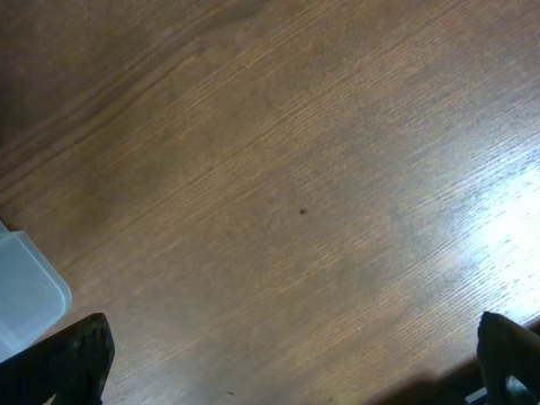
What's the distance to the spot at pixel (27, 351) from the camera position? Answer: 77 mm
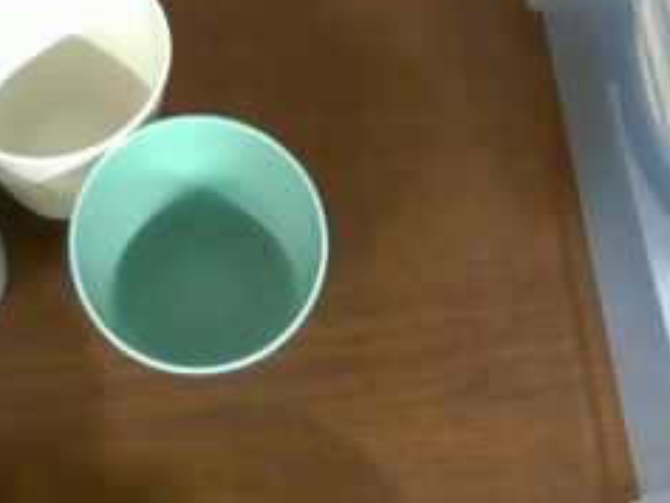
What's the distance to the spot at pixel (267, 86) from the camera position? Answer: 378 mm
